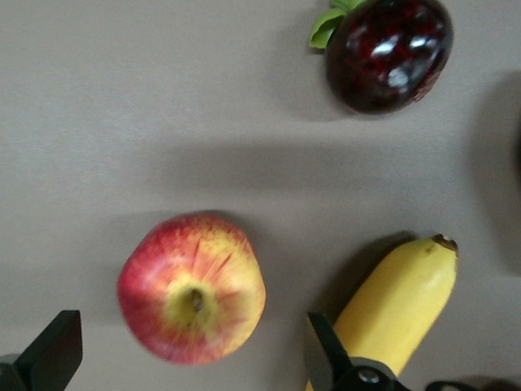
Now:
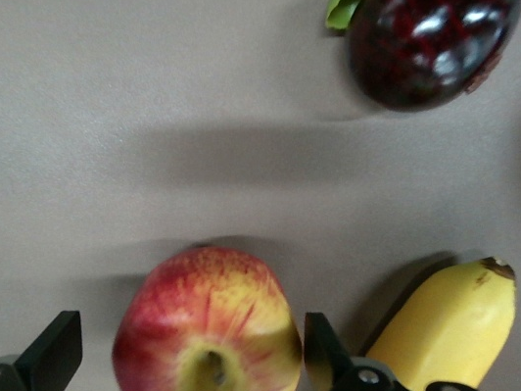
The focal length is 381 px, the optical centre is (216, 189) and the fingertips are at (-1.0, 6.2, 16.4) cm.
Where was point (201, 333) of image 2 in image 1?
[189, 270]
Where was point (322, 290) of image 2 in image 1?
[304, 261]
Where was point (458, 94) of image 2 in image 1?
[409, 101]
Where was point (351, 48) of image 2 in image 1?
[327, 64]
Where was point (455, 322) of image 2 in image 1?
[408, 283]
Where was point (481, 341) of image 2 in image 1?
[428, 298]
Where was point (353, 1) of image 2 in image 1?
[330, 28]
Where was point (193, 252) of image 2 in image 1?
[189, 215]
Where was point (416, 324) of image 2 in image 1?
[378, 286]
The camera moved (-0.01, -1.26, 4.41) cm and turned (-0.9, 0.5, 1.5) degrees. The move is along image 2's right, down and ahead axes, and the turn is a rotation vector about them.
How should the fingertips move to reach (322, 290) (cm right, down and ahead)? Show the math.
Match in image 1: (304, 261)
Lens distortion: small
Corrected for the turn = (304, 261) rotated by (0.9, -0.5, -1.5) degrees = (302, 252)
Disparity in y = 252 - 290 = -38 px
Pixels from centre = 252 - 189 = 63 px
Depth = (focal length × move down - pixels from centre × move ahead) / disparity = (381 × (-1.26) - 63 × 4.41) / (-38) = (-480.06 - 277.83) / (-38) = -757.89 / (-38) = 19.9 cm
Right of the camera = (x - centre x) × depth / focal length = (322 - 216) × 19.9 / 381 = 5.5 cm
Down from the camera = (y - centre y) × depth / focal length = (290 - 189) × 19.9 / 381 = 5.3 cm
From the fingertips = (right, down, depth) - fingertips = (5.5, 5.3, 19.9) - (-1.0, 6.2, 16.4) = (6.5, -0.9, 3.5) cm
Would closing now pinch that exact spot? no
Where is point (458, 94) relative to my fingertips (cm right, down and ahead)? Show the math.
Match in image 1: (409, 101)
Lens distortion: small
Corrected for the turn = (409, 101) rotated by (0.9, -0.5, -1.5) degrees = (403, 90)
Disparity in x = 403 - 458 = -55 px
Pixels from centre = 403 - 216 = 187 px
Depth = (focal length × move right - pixels from centre × move ahead) / disparity = (381 × (-0.01) - 187 × 4.41) / (-55) = (-3.81 - 824.67) / (-55) = -828.48 / (-55) = 15.1 cm
Right of the camera = (x - centre x) × depth / focal length = (458 - 216) × 15.1 / 381 = 9.6 cm
Down from the camera = (y - centre y) × depth / focal length = (94 - 189) × 15.1 / 381 = -3.8 cm
From the fingertips = (right, down, depth) - fingertips = (9.6, -3.8, 15.1) - (-1.0, 6.2, 16.4) = (10.6, -10.0, -1.3) cm
Would closing now pinch that exact spot? no
